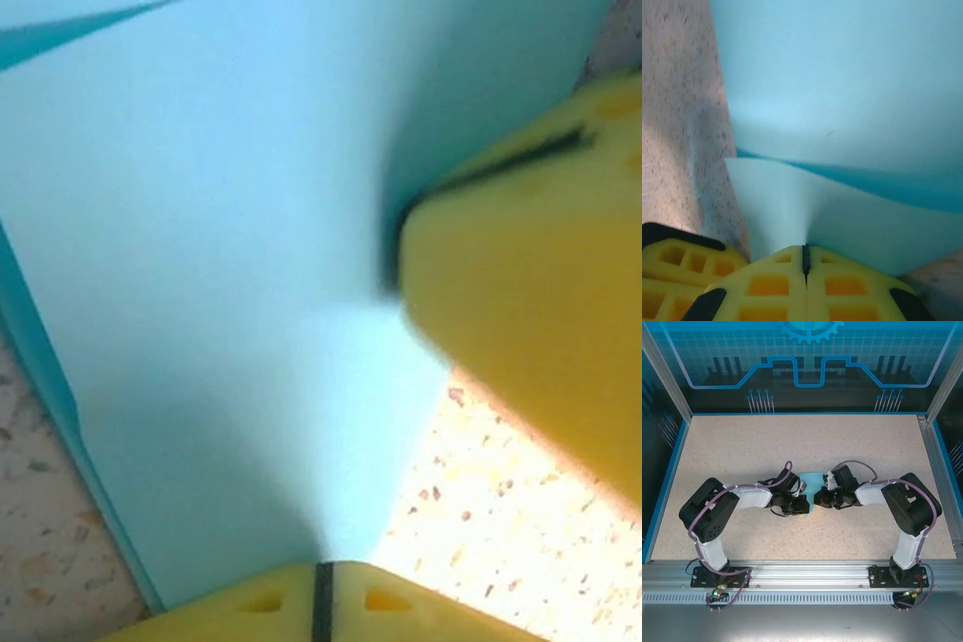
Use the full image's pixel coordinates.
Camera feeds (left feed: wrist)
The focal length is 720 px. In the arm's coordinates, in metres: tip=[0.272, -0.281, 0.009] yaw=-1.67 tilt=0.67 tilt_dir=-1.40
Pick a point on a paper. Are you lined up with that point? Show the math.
Paper: pixel (220, 263)
Going straight down, the gripper lands at: (314, 595)
Error right in the picture ≈ -0.013 m
Error up in the picture ≈ 0.046 m
Picture right, in the arm's axes = (cos(yaw), sin(yaw)) = (cos(-1.67), sin(-1.67)) = (-0.099, -0.995)
Picture up, in the arm's axes = (-sin(yaw), cos(yaw)) = (0.995, -0.099)
Move = error right × picture right + error up × picture up = -0.013 × (-0.099, -0.995) + 0.046 × (0.995, -0.099) = (0.047, 0.008) m
Target = tip + move = (0.272, -0.281) + (0.047, 0.008) = (0.319, -0.273) m
Distance to move = √(0.047² + 0.008²) = 0.048 m
Lined up (within 0.02 m)? 0.048 ≥ 0.02, so no
